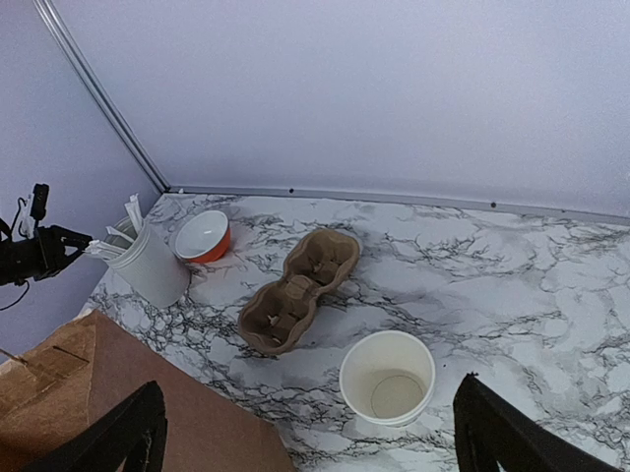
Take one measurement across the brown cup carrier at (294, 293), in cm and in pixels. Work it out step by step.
Actual span ≈ 21.1 cm
Edge pixels: (253, 346), (341, 234)
Apparent span = √((341 - 253)² + (346 - 234)²) = 142 px
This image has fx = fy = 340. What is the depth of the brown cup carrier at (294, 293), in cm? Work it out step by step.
Depth = focal length × actual span / apparent span = 340 × 21.1 / 142 = 50.5 cm
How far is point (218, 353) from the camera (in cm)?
50.1
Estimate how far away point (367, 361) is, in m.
0.331
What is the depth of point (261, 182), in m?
0.762
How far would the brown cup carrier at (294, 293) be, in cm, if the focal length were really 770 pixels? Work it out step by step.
Depth = focal length × actual span / apparent span = 770 × 21.1 / 142 = 114.4 cm
